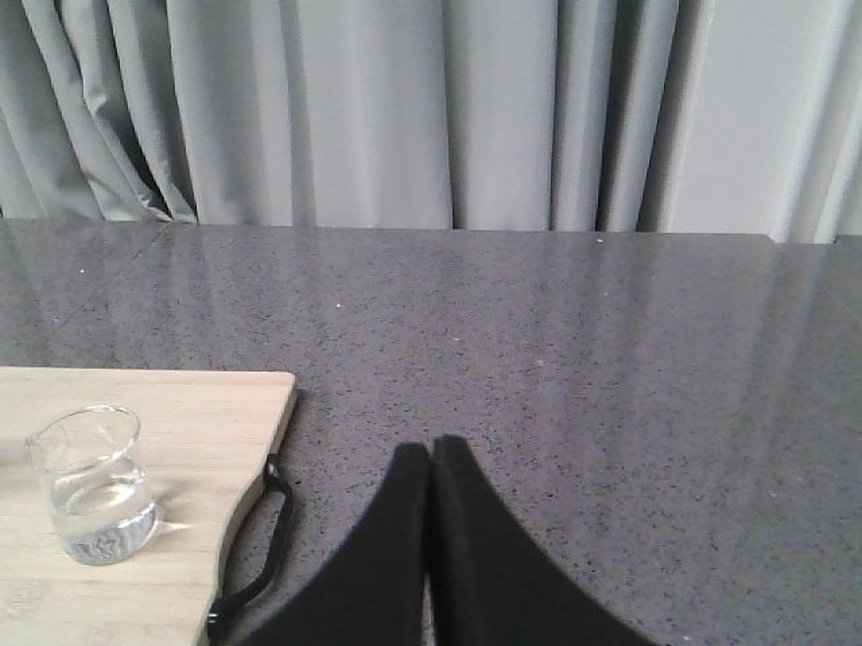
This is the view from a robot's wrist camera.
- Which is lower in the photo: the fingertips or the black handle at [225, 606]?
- The black handle at [225, 606].
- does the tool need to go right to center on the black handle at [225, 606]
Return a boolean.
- False
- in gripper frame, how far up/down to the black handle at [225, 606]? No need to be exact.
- 16 cm down.
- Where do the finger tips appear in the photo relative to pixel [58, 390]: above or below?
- Below.
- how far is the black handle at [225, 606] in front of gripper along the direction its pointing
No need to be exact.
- 14 cm.
